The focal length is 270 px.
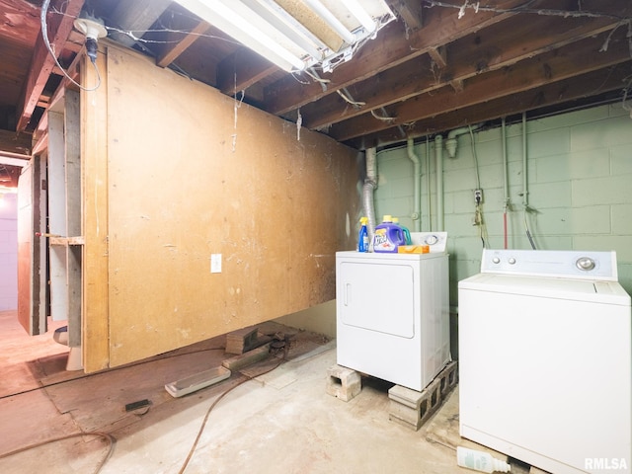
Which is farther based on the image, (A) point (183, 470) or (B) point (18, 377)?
(B) point (18, 377)

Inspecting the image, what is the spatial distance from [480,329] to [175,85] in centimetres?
227

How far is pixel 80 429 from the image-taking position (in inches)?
68.1

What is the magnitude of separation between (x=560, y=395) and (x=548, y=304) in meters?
0.42

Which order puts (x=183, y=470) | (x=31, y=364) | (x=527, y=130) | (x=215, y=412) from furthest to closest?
1. (x=31, y=364)
2. (x=527, y=130)
3. (x=215, y=412)
4. (x=183, y=470)

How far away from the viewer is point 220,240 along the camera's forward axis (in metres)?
1.85

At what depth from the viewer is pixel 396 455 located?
1.48 meters

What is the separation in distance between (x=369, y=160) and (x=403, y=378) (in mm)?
2171

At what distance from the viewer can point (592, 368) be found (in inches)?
48.3

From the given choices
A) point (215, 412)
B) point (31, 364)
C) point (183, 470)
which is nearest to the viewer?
point (183, 470)

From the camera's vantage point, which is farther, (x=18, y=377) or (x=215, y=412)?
(x=18, y=377)

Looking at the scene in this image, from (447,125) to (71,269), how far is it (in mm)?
3011

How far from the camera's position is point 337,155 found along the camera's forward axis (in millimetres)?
2889

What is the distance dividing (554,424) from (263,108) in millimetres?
2698

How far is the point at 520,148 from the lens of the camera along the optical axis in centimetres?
228

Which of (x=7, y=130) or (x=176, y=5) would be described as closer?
(x=176, y=5)

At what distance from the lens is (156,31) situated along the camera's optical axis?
147 centimetres

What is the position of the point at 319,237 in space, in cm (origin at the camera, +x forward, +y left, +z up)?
(268, -3, 0)

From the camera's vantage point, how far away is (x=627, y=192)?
1911 mm

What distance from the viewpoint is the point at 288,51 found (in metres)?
1.41

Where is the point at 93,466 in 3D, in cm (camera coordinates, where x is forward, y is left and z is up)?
(142, 115, -118)

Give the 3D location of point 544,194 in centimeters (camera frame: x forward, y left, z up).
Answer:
(219, -182, 34)

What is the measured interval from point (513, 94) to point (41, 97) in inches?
138
